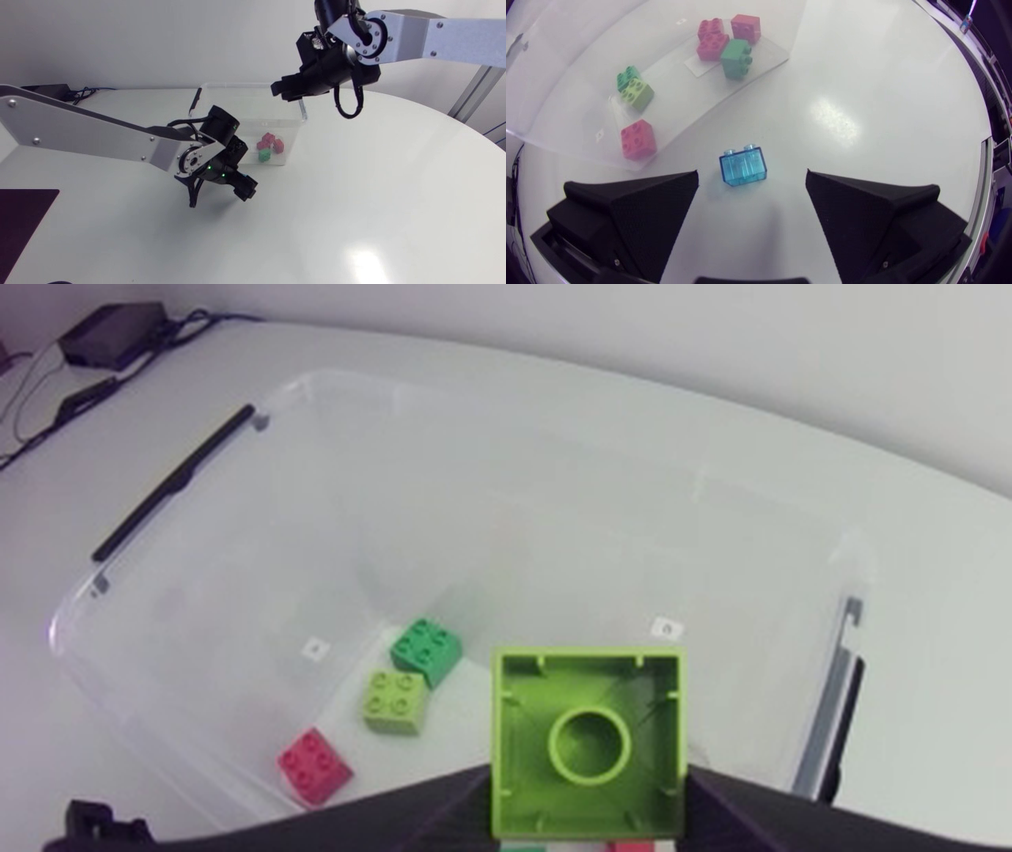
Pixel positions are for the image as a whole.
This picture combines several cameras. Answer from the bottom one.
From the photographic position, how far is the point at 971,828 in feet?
0.86

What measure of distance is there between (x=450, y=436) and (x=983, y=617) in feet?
1.26

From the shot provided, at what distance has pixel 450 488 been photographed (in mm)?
294

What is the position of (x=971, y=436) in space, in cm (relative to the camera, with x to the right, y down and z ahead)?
(40.0, -12.6, 42.8)

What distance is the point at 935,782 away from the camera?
0.29 metres

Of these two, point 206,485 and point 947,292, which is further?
point 947,292

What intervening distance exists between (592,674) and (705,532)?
142mm

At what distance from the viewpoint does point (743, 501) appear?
0.699ft

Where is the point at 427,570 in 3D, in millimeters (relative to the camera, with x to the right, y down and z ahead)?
(-44, 1, 348)

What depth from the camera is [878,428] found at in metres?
0.48

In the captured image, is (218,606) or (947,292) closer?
(218,606)

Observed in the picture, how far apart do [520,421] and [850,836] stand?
21.7cm

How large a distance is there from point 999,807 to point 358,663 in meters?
0.42

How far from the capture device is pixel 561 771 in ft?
0.31

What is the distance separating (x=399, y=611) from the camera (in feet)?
1.29

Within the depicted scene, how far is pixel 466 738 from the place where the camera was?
13.91 inches

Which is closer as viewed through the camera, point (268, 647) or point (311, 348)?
point (268, 647)
